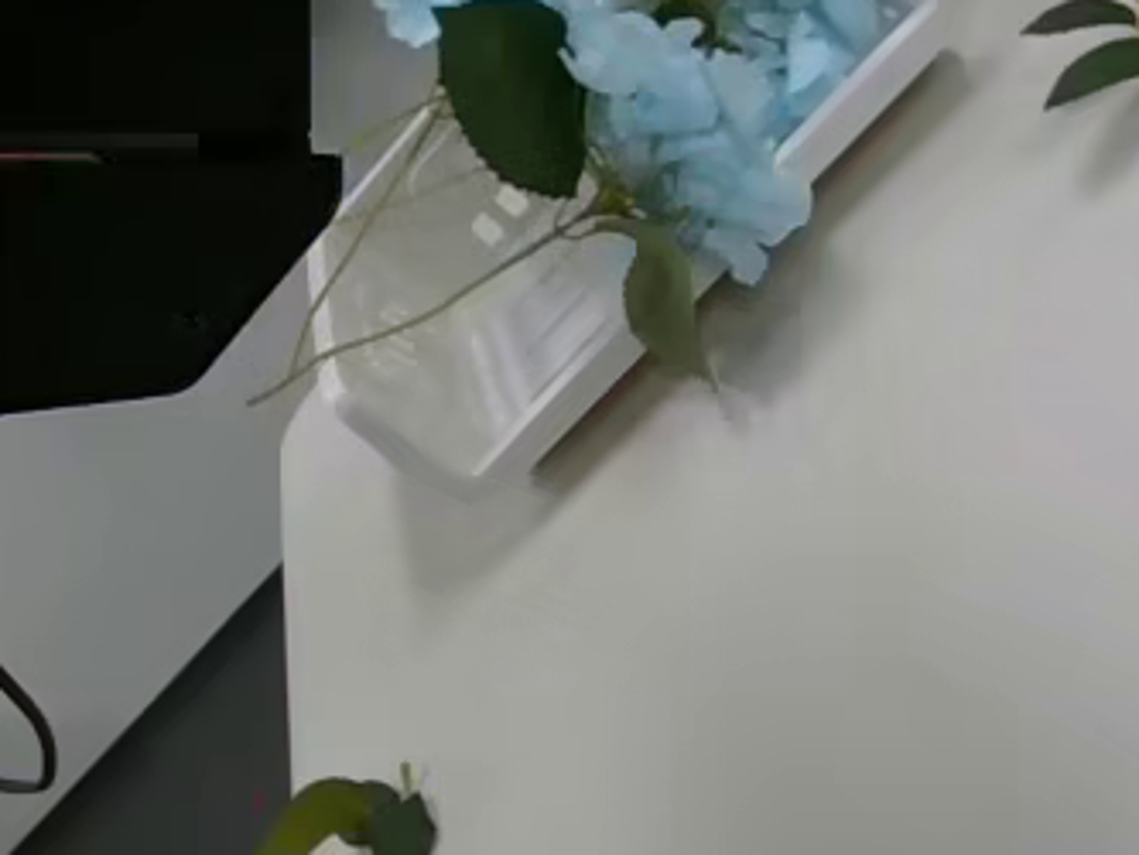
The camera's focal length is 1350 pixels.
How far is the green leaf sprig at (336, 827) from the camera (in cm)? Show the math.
Physical size ≈ 7.9 cm
Edges: (275, 821), (434, 839)
Apparent size = √((434 − 275)² + (839 − 821)²) = 160 px
Depth = focal length × physical size / apparent size = 1350 × 7.9 / 160 = 66.7 cm
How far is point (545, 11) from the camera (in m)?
0.619
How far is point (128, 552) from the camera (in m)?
2.887
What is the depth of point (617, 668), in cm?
59.0
